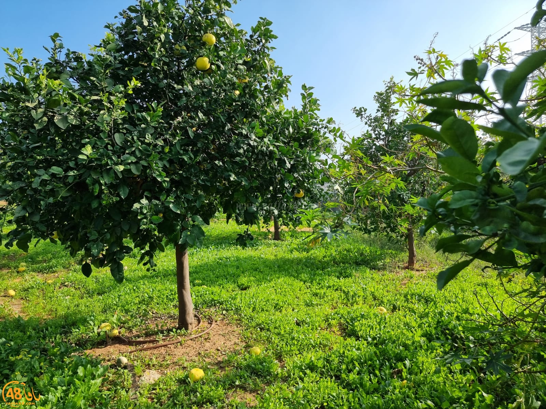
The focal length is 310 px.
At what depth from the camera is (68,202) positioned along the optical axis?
1.96m

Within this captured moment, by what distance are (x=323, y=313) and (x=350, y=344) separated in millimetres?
768

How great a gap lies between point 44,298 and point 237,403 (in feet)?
13.3

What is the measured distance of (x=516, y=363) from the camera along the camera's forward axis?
134cm

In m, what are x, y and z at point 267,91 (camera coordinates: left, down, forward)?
(0.04, -0.96, 2.62)

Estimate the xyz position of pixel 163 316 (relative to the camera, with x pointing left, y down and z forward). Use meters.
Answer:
(1.40, 1.43, 3.94)

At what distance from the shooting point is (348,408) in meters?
2.16

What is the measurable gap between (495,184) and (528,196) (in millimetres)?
99

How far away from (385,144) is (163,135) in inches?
208

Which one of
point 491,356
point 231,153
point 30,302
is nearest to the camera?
point 491,356

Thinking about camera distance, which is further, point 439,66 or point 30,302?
point 30,302

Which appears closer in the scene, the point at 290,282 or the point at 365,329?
the point at 365,329

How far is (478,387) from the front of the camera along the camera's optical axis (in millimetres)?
2068

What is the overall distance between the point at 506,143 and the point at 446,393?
2329 millimetres

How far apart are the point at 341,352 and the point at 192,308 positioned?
1965mm

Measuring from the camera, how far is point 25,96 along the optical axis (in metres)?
1.72

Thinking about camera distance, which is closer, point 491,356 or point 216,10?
point 491,356

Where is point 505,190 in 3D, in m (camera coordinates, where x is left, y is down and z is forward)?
(-0.32, -0.02, 0.43)

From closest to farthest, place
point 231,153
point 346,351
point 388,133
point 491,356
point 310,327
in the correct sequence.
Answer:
1. point 491,356
2. point 231,153
3. point 346,351
4. point 310,327
5. point 388,133

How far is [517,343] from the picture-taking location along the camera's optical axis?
46.1 inches

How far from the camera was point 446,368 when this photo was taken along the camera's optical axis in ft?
8.05

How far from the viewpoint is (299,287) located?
4.68m

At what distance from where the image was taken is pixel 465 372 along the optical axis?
2.41m
